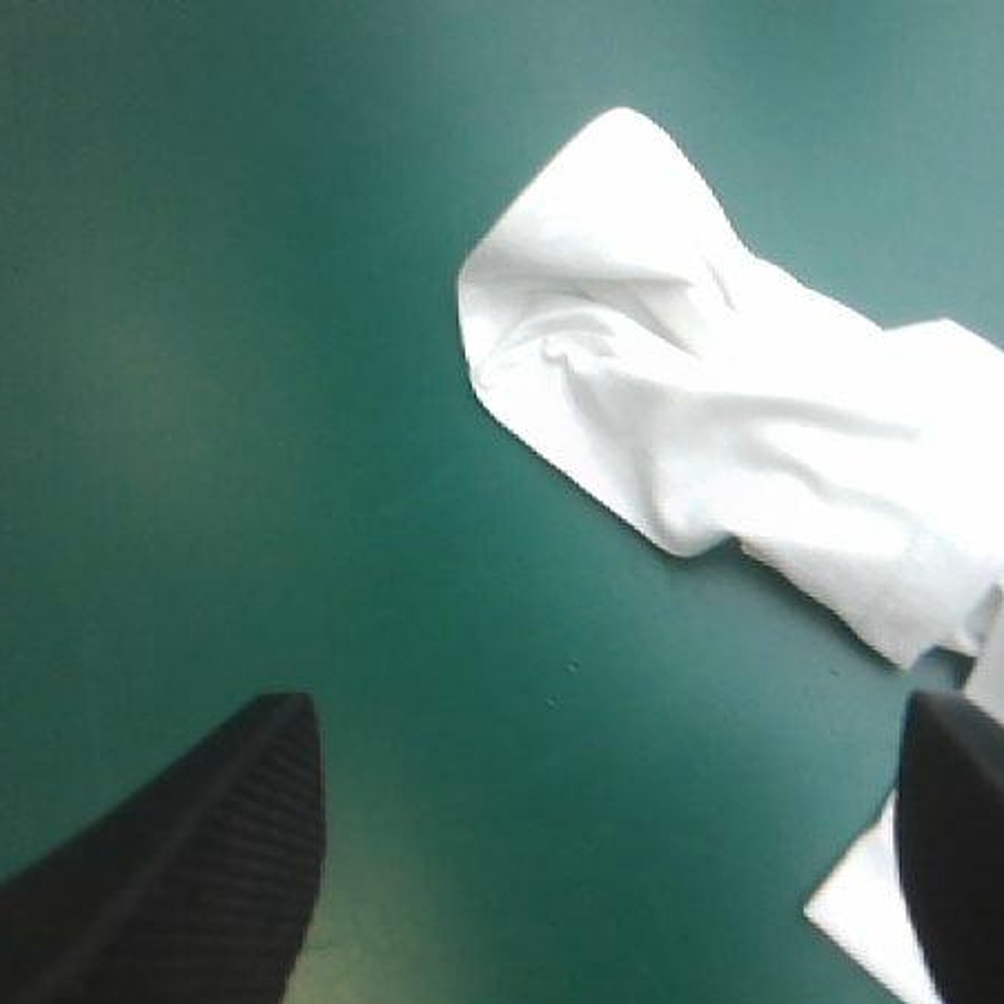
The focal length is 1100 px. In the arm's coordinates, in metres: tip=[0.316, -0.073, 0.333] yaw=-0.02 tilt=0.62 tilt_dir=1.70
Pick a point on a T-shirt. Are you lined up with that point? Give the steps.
T-shirt: at (773, 435)
Where the gripper would land if lowered vertically: (703, 757)
Gap right in the image ≈ 0.030 m
Gap up in the image ≈ 0.107 m
Image right, in the arm's axes = (cos(yaw), sin(yaw)) = (cos(-0.02), sin(-0.02)) = (1.000, -0.020)
Image up, in the arm's axes = (-sin(yaw), cos(yaw)) = (0.020, 1.000)
Move = gap right × image right + gap up × image up = 0.030 × (1.000, -0.020) + 0.107 × (0.020, 1.000) = (0.032, 0.106) m
Target = tip + move = (0.316, -0.073) + (0.032, 0.106) = (0.348, 0.033) m
Distance to move = √(0.032² + 0.106²) = 0.111 m
Lined up (within 0.02 m)? 0.111 ≥ 0.02, so no
